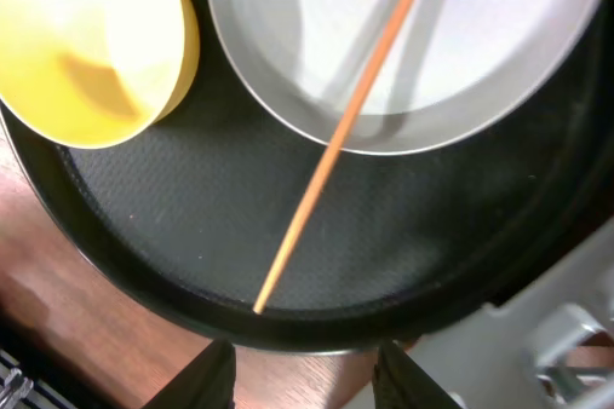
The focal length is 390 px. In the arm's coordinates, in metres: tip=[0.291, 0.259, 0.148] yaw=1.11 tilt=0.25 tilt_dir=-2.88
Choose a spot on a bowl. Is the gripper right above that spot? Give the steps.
Bowl: pixel (89, 59)
Spot straight below the gripper: (345, 212)
Offset right in the image: about -0.163 m
Offset up in the image: about 0.092 m
Image right, in the arm's axes = (cos(yaw), sin(yaw)) = (cos(1.11), sin(1.11)) = (0.445, 0.896)
Image up, in the arm's axes = (-sin(yaw), cos(yaw)) = (-0.896, 0.445)
Move = offset right * image right + offset up * image up = -0.163 * (0.445, 0.896) + 0.092 * (-0.896, 0.445) = (-0.155, -0.105) m
Goal = tip + move = (0.291, 0.259) + (-0.155, -0.105) = (0.136, 0.154) m
Distance to move = sqrt((-0.155)^2 + (-0.105)^2) = 0.187 m
Lined up (within 0.02 m)? 0.187 >= 0.02, so no
